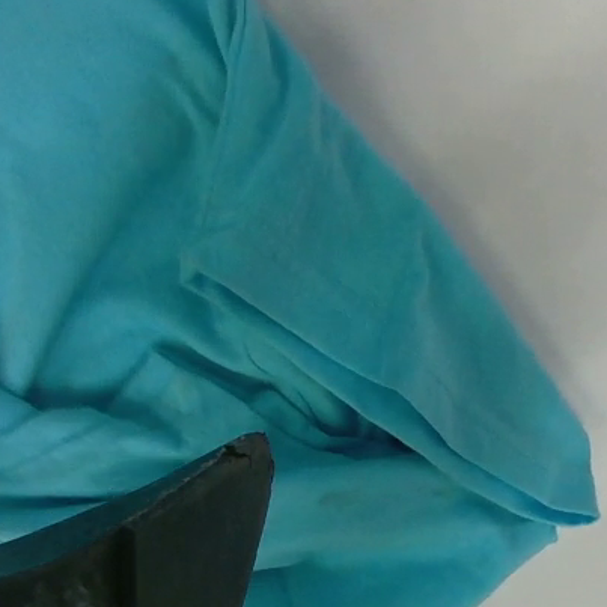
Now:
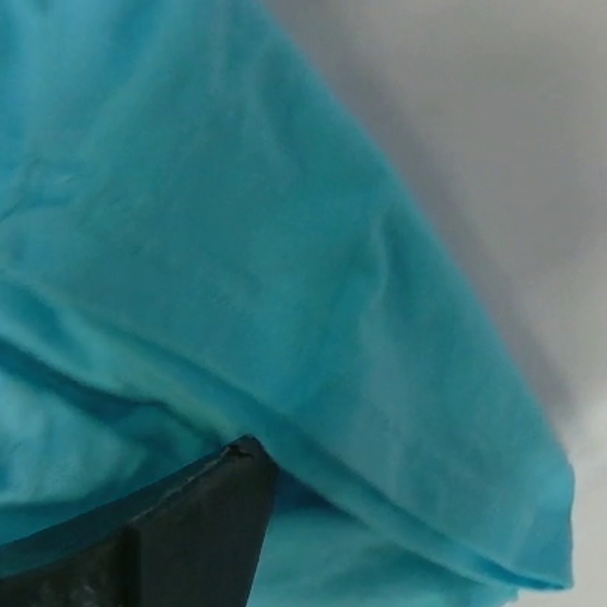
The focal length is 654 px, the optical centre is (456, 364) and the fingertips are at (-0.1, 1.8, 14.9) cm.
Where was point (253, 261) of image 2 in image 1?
[342, 267]
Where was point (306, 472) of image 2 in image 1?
[388, 421]
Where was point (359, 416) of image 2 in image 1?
[421, 380]
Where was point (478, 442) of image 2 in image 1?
[509, 403]
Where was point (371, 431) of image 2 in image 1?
[431, 392]
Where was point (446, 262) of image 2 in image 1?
[466, 261]
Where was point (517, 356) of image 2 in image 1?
[526, 338]
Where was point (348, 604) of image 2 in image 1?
[421, 541]
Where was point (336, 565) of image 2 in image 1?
[413, 503]
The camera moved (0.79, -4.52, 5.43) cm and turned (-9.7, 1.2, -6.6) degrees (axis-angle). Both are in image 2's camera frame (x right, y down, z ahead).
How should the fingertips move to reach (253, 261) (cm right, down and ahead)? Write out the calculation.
Match in image 1: (342, 267)
Lens distortion: small
Without the rotation = (342, 267) rotated by (9.7, -1.2, 6.6) degrees = (342, 135)
Parallax in y = 135 - 261 = -126 px
Pixels from centre = 135 - 364 = -229 px
Depth = (focal length · move down - pixels from centre · move ahead) / parallax = (654 · (-4.52) - (-229) · 5.43) / (-126) = (-2956.08 - (-1243.47)) / (-126) = -1712.61 / (-126) = 13.6 cm
Right of the camera = (x - centre x) · depth / focal length = (253 - 456) · 13.6 / 654 = -4.2 cm
Down from the camera = (y - centre y) · depth / focal length = (261 - 364) · 13.6 / 654 = -2.1 cm
From the fingertips = (right, down, depth) - fingertips = (-4.2, -2.1, 13.6) - (-0.1, 1.8, 14.9) = (-4.1, -3.9, -1.3) cm
Between the fingers? no
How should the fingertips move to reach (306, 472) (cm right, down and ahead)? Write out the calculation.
Match in image 1: (388, 421)
Lens distortion: small
Without the rotation = (388, 421) rotated by (9.7, -1.2, 6.6) degrees = (374, 301)
Parallax in y = 301 - 472 = -171 px
Pixels from centre = 301 - 364 = -63 px
Depth = (focal length · move down - pixels from centre · move ahead) / parallax = (654 · (-4.52) - (-63) · 5.43) / (-171) = (-2956.08 - (-342.09)) / (-171) = -2613.99 / (-171) = 15.3 cm
Right of the camera = (x - centre x) · depth / focal length = (306 - 456) · 15.3 / 654 = -3.5 cm
Down from the camera = (y - centre y) · depth / focal length = (472 - 364) · 15.3 / 654 = 2.5 cm
From the fingertips = (right, down, depth) - fingertips = (-3.5, 2.5, 15.3) - (-0.1, 1.8, 14.9) = (-3.4, 0.7, 0.4) cm
Between the fingers? maybe
